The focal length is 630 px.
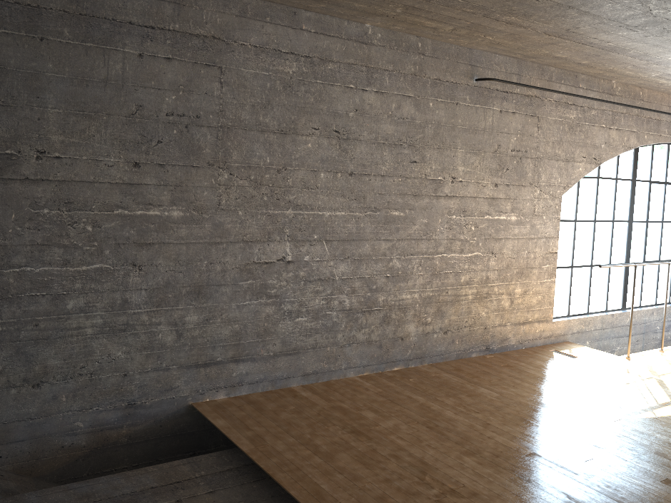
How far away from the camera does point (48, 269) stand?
3.38 metres

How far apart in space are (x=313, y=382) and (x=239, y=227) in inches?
49.0

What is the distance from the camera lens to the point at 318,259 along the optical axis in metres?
4.34

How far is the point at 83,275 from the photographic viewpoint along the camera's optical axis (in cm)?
348

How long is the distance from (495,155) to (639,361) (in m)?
2.19

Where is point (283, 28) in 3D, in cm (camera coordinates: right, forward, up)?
(-34, 394, 143)

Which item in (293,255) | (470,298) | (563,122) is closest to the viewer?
(293,255)

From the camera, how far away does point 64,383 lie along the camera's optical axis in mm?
3517

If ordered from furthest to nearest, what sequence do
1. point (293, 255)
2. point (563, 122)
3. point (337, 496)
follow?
point (563, 122)
point (293, 255)
point (337, 496)

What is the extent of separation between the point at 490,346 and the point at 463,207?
1252mm

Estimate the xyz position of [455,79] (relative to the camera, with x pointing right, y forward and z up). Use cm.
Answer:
(94, 483, 134)

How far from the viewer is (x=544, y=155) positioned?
5546 mm

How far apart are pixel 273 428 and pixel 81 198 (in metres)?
1.66

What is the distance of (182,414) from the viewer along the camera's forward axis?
3.94 metres

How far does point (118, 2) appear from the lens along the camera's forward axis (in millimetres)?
3358

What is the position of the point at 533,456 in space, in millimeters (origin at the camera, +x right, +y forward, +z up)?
(1069, 3506, -1103)

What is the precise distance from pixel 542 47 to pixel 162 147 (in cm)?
295

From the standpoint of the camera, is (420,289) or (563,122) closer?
(420,289)

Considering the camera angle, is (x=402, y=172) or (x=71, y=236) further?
(x=402, y=172)

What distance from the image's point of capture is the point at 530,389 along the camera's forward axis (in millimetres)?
4604

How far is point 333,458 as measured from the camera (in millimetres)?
3343

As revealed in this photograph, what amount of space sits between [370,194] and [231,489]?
7.22 feet

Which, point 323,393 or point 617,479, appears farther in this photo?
point 323,393
